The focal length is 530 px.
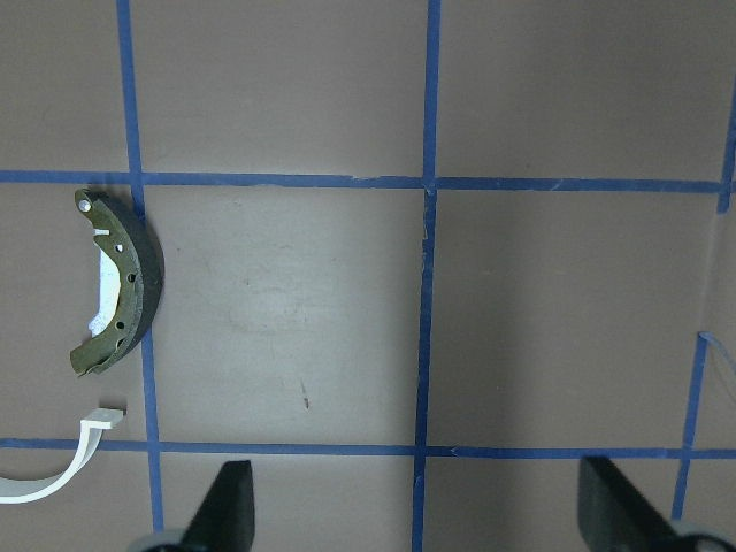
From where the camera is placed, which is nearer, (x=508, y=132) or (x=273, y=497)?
(x=508, y=132)

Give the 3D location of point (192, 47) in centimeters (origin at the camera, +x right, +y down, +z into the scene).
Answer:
(-13.8, -17.9, 41.3)

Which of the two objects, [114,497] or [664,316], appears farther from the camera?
[114,497]

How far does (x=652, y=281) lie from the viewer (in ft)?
1.474

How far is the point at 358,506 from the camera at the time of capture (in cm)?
49.1

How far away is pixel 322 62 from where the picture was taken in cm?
41.6

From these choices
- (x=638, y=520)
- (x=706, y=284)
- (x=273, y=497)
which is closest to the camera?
(x=638, y=520)

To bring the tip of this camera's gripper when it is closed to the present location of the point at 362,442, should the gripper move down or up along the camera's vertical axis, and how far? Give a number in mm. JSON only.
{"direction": "down", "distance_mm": 90}

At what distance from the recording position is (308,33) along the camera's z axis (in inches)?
16.19

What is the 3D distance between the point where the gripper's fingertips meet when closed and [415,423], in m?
0.324

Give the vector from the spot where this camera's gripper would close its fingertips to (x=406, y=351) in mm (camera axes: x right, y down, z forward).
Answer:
(18, 6, 302)

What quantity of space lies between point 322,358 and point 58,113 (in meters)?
0.291

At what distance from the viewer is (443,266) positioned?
1.467 feet

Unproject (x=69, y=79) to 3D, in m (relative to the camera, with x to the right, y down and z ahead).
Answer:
(-0.237, -0.156, 0.418)

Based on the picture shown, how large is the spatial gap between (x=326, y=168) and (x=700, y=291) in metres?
0.332

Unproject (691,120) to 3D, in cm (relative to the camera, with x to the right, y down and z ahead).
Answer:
(25.5, -12.6, 42.3)

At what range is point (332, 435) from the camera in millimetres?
477

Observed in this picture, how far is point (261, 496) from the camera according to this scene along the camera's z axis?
48.9cm

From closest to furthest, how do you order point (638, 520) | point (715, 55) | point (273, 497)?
point (638, 520) < point (715, 55) < point (273, 497)

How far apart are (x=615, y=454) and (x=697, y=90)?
1.037 feet

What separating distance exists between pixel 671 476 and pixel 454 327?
0.246 m

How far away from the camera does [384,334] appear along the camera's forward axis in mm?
459

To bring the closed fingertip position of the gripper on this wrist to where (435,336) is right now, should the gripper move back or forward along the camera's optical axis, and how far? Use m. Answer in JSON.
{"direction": "forward", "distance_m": 0.299}

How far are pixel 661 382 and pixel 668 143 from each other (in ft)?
0.670

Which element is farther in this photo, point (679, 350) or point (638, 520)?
point (679, 350)

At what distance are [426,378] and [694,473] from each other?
0.263 meters

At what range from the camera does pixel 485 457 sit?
0.481 metres
